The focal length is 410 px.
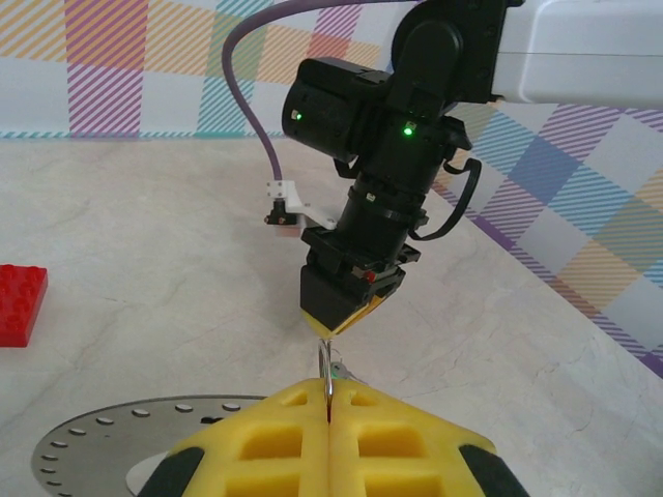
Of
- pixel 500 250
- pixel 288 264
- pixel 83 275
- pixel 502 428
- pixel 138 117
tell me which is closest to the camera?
pixel 83 275

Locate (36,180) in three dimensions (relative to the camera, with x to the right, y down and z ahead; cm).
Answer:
(-30.3, -7.3, 42.2)

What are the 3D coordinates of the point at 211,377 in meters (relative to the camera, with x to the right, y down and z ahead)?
(-0.092, 0.103, 0.327)

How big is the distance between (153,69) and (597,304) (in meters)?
0.77

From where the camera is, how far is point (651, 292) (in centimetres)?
61.8

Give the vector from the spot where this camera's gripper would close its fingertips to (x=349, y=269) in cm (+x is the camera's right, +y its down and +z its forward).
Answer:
(1.8, -2.0, 22.0)

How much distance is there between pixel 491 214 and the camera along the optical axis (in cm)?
78.1

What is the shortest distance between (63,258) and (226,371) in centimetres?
18.0

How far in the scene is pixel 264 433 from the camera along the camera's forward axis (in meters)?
0.07

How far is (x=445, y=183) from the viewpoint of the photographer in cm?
83.9

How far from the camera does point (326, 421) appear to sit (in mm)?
72

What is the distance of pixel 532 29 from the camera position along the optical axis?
22.0cm

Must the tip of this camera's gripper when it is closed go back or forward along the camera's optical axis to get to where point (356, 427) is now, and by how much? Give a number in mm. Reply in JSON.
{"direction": "back", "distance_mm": 22}

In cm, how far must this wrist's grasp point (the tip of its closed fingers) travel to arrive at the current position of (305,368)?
28.3

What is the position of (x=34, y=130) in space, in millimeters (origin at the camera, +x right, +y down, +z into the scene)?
(-357, -146, 494)

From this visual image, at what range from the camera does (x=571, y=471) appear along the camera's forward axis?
384mm

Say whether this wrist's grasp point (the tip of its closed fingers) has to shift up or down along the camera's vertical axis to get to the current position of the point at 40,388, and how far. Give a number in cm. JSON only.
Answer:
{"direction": "down", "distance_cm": 6.0}

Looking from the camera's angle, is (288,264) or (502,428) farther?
(288,264)

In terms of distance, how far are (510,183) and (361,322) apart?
476 mm

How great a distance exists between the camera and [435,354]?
1.439 ft

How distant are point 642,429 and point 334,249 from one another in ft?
1.47

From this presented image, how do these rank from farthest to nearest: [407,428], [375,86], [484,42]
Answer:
[375,86] > [484,42] > [407,428]

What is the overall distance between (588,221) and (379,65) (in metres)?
0.48

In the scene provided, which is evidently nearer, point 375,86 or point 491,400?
point 375,86

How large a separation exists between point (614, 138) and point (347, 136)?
21.40 inches

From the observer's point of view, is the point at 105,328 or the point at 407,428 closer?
the point at 407,428

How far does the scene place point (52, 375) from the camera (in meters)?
0.28
